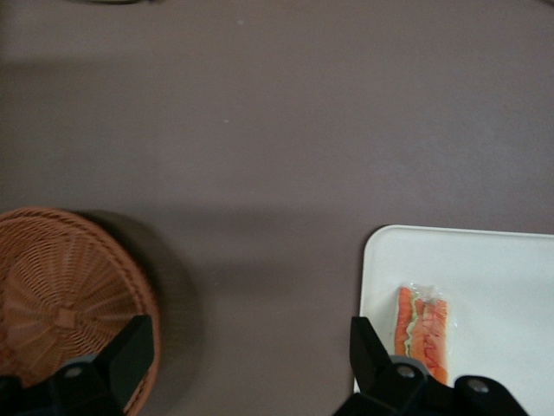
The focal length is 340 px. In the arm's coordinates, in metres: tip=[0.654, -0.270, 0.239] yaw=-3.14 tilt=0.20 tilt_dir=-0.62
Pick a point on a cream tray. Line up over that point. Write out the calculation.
Cream tray: at (485, 261)
Where the gripper would land: (300, 247)
Gap right in the picture ≈ 0.200 m
Gap up in the picture ≈ -0.013 m
Picture right, in the arm's axes = (cos(yaw), sin(yaw)) = (cos(-3.14), sin(-3.14)) = (-1.000, -0.002)
Picture up, in the arm's axes = (-sin(yaw), cos(yaw)) = (0.002, -1.000)
Move = gap right · picture right + gap up · picture up = 0.200 · (-1.000, -0.002) + (-0.013) · (0.002, -1.000) = (-0.200, 0.013) m
New position = tip + move = (0.654, -0.270) + (-0.200, 0.013) = (0.454, -0.257) m
Length of the move = √((-0.200)² + 0.013²) = 0.200 m
Already lined up (within 0.02 m)? 0.200 ≥ 0.02, so no
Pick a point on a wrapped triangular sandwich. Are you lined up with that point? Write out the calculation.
Wrapped triangular sandwich: at (422, 321)
Where the gripper would land: (300, 247)
Gap right in the picture ≈ 0.126 m
Gap up in the picture ≈ -0.067 m
Picture right, in the arm's axes = (cos(yaw), sin(yaw)) = (cos(-3.14), sin(-3.14)) = (-1.000, -0.002)
Picture up, in the arm's axes = (-sin(yaw), cos(yaw)) = (0.002, -1.000)
Move = gap right · picture right + gap up · picture up = 0.126 · (-1.000, -0.002) + (-0.067) · (0.002, -1.000) = (-0.126, 0.067) m
New position = tip + move = (0.654, -0.270) + (-0.126, 0.067) = (0.528, -0.203) m
Length of the move = √((-0.126)² + 0.067²) = 0.143 m
Lined up (within 0.02 m)? 0.143 ≥ 0.02, so no
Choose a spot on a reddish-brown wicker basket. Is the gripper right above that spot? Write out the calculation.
Reddish-brown wicker basket: at (61, 295)
Where the gripper would land: (300, 247)
Gap right in the picture ≈ -0.306 m
Gap up in the picture ≈ -0.064 m
Picture right, in the arm's axes = (cos(yaw), sin(yaw)) = (cos(-3.14), sin(-3.14)) = (-1.000, -0.002)
Picture up, in the arm's axes = (-sin(yaw), cos(yaw)) = (0.002, -1.000)
Move = gap right · picture right + gap up · picture up = -0.306 · (-1.000, -0.002) + (-0.064) · (0.002, -1.000) = (0.306, 0.065) m
New position = tip + move = (0.654, -0.270) + (0.306, 0.065) = (0.960, -0.205) m
Length of the move = √(0.306² + 0.065²) = 0.313 m
Lined up (within 0.02 m)? 0.313 ≥ 0.02, so no
